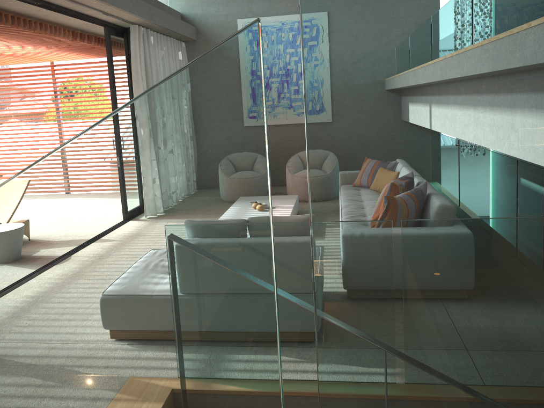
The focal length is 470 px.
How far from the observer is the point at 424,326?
0.56 m

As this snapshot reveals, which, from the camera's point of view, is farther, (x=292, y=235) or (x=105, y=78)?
(x=105, y=78)

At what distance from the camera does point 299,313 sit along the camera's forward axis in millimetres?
2869

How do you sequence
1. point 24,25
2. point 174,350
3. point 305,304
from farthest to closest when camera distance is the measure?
point 24,25
point 305,304
point 174,350

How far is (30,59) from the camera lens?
352 inches

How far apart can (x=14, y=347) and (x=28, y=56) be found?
9.32m

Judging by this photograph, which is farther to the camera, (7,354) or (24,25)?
(24,25)

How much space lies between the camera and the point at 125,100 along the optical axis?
738 cm

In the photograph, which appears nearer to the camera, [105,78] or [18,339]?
[18,339]

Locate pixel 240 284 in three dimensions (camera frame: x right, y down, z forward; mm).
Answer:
(-38, 96, 576)

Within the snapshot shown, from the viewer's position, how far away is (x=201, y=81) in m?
0.53

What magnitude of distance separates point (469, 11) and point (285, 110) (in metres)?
8.76

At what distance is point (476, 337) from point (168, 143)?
1.36 feet

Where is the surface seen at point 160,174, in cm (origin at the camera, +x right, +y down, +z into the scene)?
(-13, -4, 56)

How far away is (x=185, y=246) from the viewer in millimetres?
575

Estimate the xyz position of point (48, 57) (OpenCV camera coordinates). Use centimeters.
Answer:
(-425, -277, 881)

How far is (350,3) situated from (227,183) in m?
0.24

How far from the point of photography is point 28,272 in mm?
611

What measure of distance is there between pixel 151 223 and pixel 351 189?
24 cm

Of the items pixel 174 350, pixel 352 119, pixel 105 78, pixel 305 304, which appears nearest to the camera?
pixel 352 119

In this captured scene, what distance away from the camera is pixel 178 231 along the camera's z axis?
0.57 metres

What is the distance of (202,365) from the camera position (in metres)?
0.61

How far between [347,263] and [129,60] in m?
7.52
